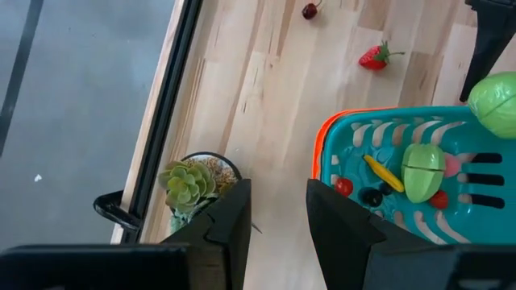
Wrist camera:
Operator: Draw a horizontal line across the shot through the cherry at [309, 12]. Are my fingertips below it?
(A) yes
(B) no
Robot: A
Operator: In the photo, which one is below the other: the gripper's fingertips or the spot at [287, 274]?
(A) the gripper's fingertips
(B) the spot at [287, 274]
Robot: B
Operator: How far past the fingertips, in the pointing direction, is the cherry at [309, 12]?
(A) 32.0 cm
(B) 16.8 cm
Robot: A
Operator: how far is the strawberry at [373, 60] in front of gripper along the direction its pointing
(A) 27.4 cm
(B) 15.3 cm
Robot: A
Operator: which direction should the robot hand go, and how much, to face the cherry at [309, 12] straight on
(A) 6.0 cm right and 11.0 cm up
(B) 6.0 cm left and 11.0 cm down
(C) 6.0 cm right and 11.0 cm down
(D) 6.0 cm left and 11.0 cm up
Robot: A
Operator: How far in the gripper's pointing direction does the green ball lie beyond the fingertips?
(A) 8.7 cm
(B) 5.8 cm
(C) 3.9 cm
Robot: A
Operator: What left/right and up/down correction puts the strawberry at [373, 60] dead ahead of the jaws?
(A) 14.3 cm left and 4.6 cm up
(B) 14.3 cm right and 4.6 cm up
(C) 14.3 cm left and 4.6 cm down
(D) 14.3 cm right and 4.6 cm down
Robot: B
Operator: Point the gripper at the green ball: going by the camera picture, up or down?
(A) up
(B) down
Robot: A
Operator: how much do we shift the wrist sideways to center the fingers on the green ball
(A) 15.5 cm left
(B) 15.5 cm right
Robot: B
